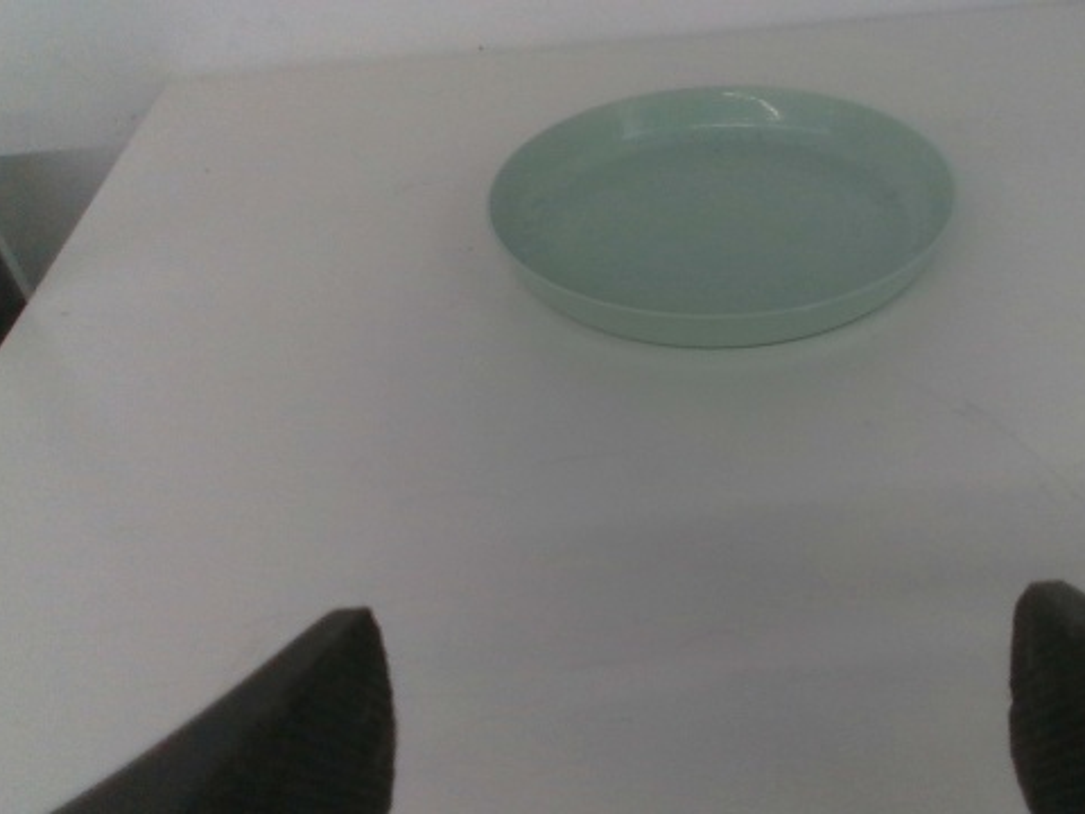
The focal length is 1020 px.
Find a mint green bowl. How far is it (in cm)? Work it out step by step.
Position in the image: (724, 213)
Edge pixels: (489, 217), (948, 217)
Span in the image = 948 - 489 = 459 px
Real span ~ 18.3 cm
Distance from the camera = focal length * real span / span in the image = 1020 * 18.3 / 459 = 40.7 cm
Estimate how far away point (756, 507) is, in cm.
30.2
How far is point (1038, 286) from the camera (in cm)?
38.1
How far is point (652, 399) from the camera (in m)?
0.343
